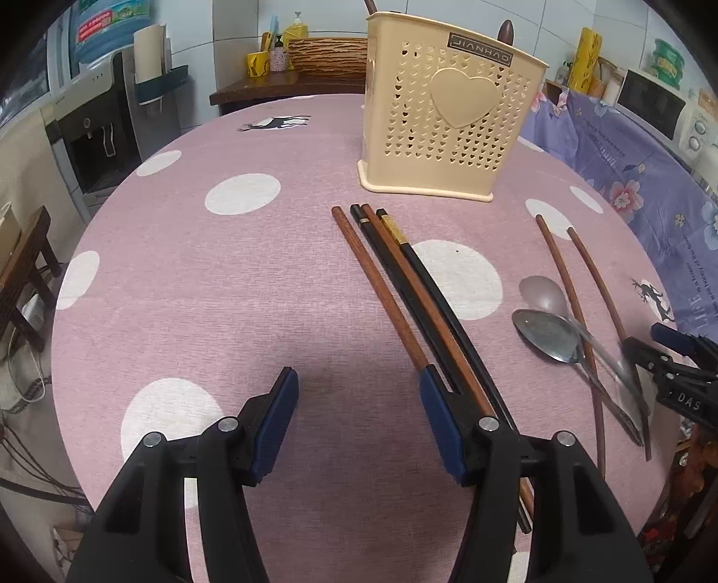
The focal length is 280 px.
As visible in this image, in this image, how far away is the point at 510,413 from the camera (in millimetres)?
124

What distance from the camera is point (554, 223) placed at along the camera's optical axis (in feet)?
0.793

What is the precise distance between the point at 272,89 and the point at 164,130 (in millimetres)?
381

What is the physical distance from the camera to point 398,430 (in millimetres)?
118

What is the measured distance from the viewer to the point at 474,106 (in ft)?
0.525

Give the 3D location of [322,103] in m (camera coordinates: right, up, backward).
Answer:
(-0.070, 0.368, -0.414)

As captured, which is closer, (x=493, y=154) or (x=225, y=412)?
(x=225, y=412)

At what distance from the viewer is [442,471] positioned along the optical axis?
0.350 feet

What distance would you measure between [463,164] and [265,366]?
0.220 metres

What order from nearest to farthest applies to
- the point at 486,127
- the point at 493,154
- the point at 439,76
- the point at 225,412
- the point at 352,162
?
the point at 225,412 → the point at 439,76 → the point at 486,127 → the point at 493,154 → the point at 352,162

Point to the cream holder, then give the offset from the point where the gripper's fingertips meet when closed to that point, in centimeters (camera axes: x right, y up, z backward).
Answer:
(445, 112), offset (6.5, 17.8, -3.5)

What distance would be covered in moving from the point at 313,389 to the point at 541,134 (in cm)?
91.0

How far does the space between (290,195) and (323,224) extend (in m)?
0.050

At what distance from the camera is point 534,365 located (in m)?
0.142

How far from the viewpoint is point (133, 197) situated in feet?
0.712

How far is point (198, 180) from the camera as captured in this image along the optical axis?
0.765ft

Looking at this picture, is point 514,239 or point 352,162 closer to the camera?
point 514,239

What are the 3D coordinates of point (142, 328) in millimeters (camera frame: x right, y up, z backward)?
(-136, -18, -133)
